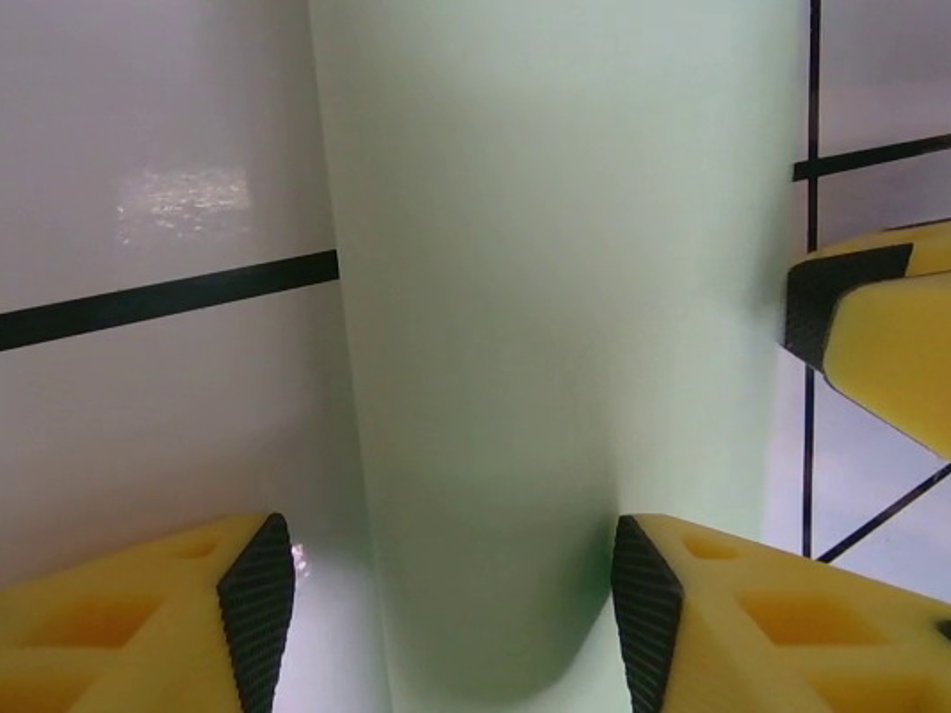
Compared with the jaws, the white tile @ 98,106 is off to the left.
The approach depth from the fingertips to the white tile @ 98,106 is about 0.008 meters.
